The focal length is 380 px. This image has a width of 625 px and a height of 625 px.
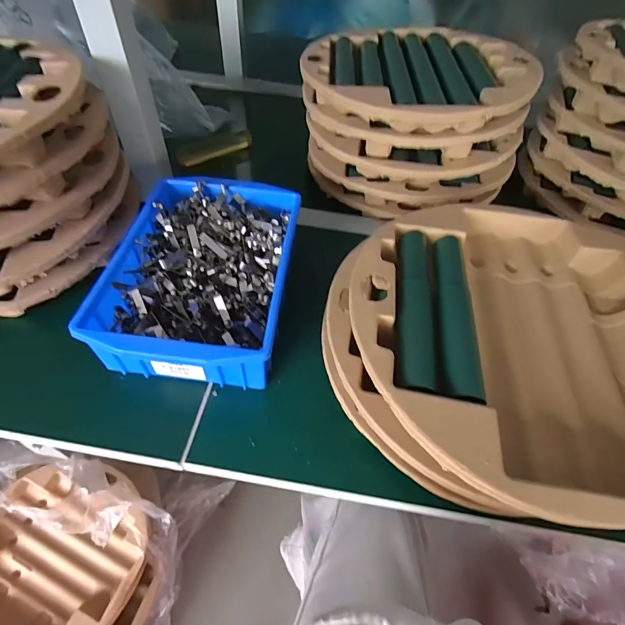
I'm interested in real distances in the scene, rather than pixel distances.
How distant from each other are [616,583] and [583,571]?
13.6 centimetres

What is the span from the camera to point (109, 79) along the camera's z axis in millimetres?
438

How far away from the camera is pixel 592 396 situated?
308mm

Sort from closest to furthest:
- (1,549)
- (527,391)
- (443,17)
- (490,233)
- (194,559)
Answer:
(527,391) → (490,233) → (1,549) → (194,559) → (443,17)

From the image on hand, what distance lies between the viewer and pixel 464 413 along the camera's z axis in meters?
0.265

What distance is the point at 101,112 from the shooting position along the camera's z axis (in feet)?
1.350

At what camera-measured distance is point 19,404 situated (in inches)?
15.00

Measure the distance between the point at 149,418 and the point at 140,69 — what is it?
0.392 metres

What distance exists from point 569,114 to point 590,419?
44.6cm

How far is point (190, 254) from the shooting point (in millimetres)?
418

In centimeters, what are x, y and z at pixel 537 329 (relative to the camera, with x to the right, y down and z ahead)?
(20.3, 1.6, 34.3)

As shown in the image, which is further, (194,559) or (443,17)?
(443,17)

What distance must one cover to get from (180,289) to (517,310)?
337 millimetres

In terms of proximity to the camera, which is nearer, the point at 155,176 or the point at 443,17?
the point at 155,176

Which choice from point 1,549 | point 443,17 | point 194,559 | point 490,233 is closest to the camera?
point 490,233

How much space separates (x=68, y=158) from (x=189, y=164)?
0.285 meters

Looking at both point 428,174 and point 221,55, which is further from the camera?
point 221,55

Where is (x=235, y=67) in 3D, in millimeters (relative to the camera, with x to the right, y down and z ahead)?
(-159, -506, 786)

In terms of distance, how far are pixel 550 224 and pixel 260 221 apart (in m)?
0.325

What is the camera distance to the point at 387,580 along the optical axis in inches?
14.33

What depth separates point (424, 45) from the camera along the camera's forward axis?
1.897ft

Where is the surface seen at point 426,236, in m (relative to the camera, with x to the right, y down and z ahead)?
(0.119, -0.079, 0.396)

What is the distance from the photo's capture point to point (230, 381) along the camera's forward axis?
1.247ft
